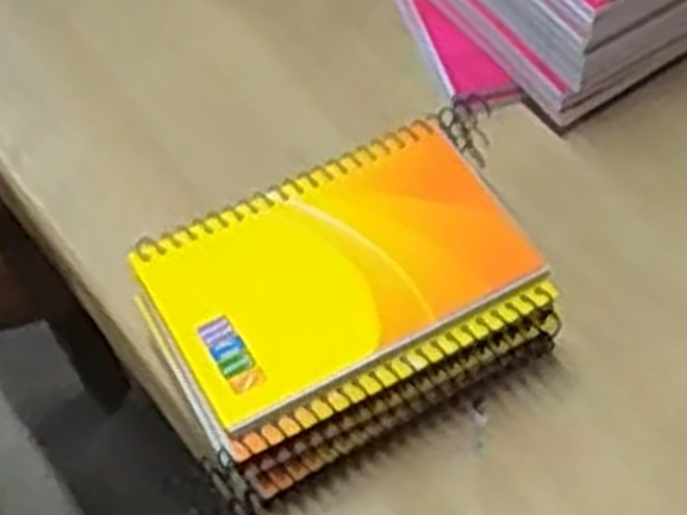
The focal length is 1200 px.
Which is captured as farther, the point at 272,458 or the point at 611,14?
the point at 611,14

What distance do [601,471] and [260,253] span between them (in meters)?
0.15

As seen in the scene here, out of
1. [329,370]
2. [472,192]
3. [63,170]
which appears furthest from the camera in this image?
[63,170]

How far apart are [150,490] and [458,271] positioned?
3.549 feet

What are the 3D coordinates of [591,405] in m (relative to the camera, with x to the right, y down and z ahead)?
(0.095, 0.057, 0.460)

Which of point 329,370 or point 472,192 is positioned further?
point 472,192

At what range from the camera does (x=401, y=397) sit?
1.399ft

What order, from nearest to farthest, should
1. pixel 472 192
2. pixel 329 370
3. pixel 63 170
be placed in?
pixel 329 370
pixel 472 192
pixel 63 170

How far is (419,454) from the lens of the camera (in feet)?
1.48

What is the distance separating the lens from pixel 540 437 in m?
0.45

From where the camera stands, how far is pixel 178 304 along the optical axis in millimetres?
426

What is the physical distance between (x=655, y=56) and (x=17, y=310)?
0.43 m

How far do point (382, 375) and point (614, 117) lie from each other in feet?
0.65

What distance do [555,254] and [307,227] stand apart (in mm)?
111

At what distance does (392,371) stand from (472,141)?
0.12 metres

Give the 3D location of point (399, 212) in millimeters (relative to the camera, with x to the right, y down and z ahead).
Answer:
(21, -17, 448)

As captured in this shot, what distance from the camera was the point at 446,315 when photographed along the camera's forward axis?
1.391 feet

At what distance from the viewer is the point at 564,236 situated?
1.620 feet

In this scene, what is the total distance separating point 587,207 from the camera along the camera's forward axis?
1.660 feet

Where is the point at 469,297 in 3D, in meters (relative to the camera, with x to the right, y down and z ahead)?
(0.045, 0.014, 0.427)

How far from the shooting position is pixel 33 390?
4.967 feet

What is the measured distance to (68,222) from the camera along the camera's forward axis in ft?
1.75

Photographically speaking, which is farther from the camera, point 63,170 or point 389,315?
point 63,170
